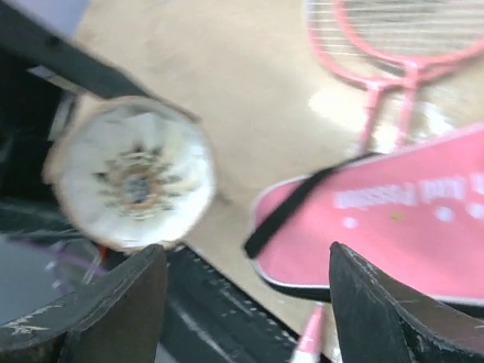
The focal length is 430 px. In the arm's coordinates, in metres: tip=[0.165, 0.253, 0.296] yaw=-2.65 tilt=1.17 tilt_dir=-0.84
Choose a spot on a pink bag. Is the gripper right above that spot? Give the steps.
Pink bag: at (475, 216)
Where the gripper would land: (406, 283)
Gap right in the image ≈ 0.063 m
Gap up in the image ≈ 0.049 m
Image right, in the arm's axes = (cos(yaw), sin(yaw)) = (cos(-2.65), sin(-2.65)) = (-0.882, -0.472)
Image up, in the arm's axes = (-sin(yaw), cos(yaw)) = (0.472, -0.882)
Move = gap right * image right + gap up * image up = 0.063 * (-0.882, -0.472) + 0.049 * (0.472, -0.882) = (-0.032, -0.073) m
Target = tip + move = (0.165, 0.253) + (-0.032, -0.073) = (0.133, 0.180) m
Distance to move = sqrt((-0.032)^2 + (-0.073)^2) = 0.080 m
Lined up (within 0.02 m)? 0.080 >= 0.02, so no
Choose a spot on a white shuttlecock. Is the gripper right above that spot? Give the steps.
White shuttlecock: at (130, 175)
Where the gripper would land: (406, 283)
Gap right in the image ≈ -0.071 m
Gap up in the image ≈ 0.041 m
Image right, in the arm's axes = (cos(yaw), sin(yaw)) = (cos(-2.65), sin(-2.65)) = (-0.882, -0.472)
Image up, in the arm's axes = (-sin(yaw), cos(yaw)) = (0.472, -0.882)
Move = gap right * image right + gap up * image up = -0.071 * (-0.882, -0.472) + 0.041 * (0.472, -0.882) = (0.082, -0.003) m
Target = tip + move = (0.165, 0.253) + (0.082, -0.003) = (0.247, 0.250) m
Distance to move = sqrt(0.082^2 + (-0.003)^2) = 0.082 m
Lined up (within 0.02 m)? 0.082 >= 0.02, so no
